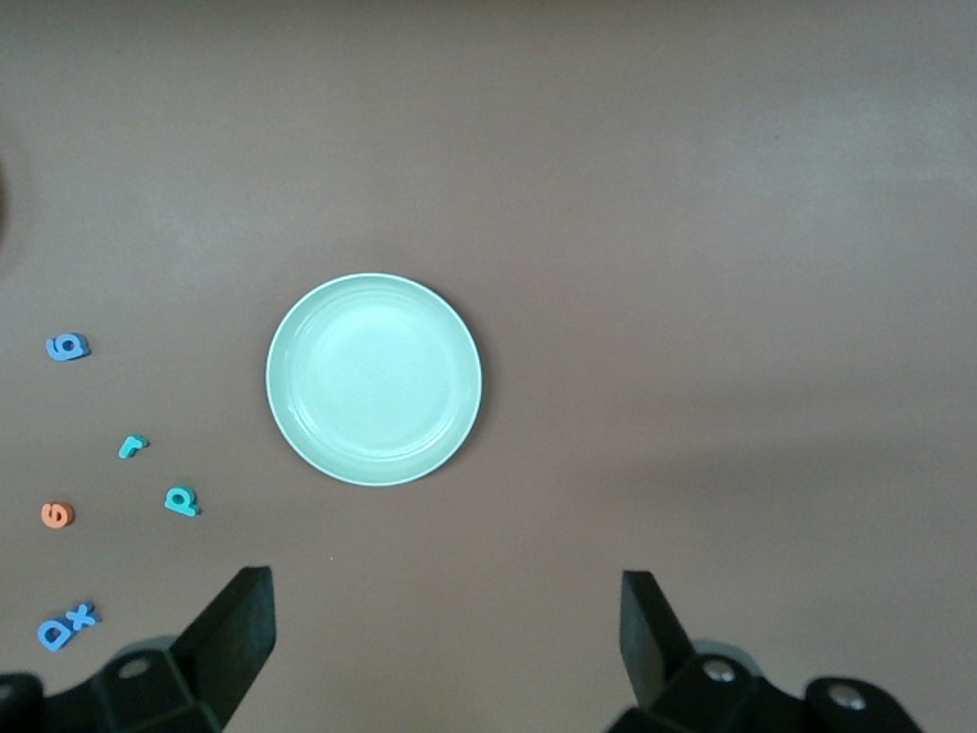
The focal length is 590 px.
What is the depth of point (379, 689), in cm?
61.7
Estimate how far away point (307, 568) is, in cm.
59.7
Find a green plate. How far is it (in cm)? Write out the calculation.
Pixel: (374, 370)
Edge pixels: (266, 379), (481, 379)
Span in the image = 481 - 266 = 215 px
Physical span ≈ 19.8 cm
Depth = focal length * physical span / span in the image = 590 * 19.8 / 215 = 54.3 cm
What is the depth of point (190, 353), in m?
0.566
